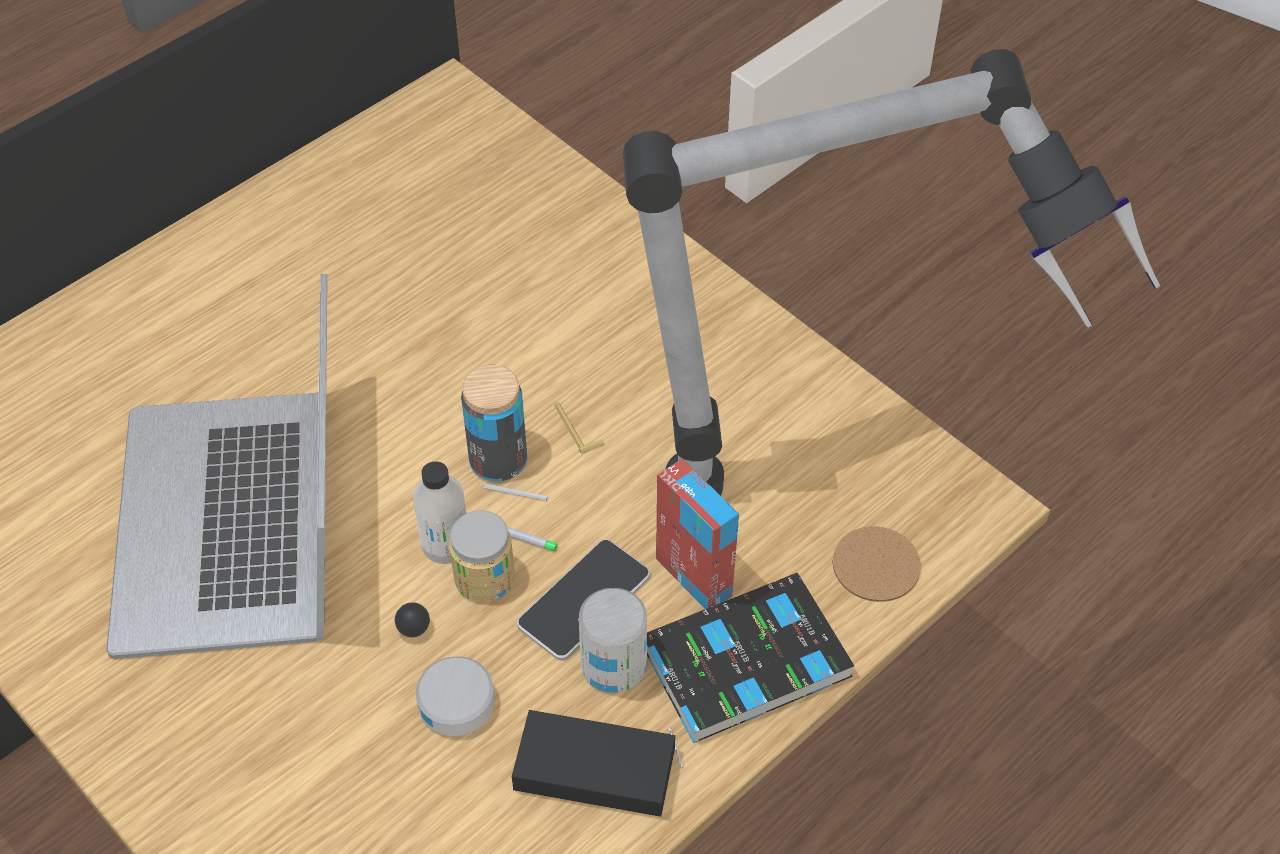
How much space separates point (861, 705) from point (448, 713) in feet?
3.842

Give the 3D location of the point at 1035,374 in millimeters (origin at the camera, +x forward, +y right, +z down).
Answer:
(3333, 756, -100)

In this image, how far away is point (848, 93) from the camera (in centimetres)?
363.1

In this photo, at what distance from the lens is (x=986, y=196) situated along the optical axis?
3.622 metres

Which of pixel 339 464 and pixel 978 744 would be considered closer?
pixel 339 464

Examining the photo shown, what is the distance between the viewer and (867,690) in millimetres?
2918

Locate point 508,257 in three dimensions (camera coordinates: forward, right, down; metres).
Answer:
(2.349, -0.177, -0.228)

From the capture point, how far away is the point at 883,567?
204.5cm

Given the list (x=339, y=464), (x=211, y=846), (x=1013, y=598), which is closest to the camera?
(x=211, y=846)

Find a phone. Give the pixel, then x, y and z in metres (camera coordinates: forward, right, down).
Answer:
(570,591), at (2.019, -0.080, 0.190)

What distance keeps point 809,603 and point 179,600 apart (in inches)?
28.48

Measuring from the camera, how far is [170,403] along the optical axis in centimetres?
219.6

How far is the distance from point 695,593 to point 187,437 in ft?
2.169

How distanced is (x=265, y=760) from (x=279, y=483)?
36.2cm

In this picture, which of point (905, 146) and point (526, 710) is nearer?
point (526, 710)

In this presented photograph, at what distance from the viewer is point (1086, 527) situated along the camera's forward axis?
10.232ft

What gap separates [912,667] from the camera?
9.661 ft

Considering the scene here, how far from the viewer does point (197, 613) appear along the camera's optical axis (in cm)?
199.6
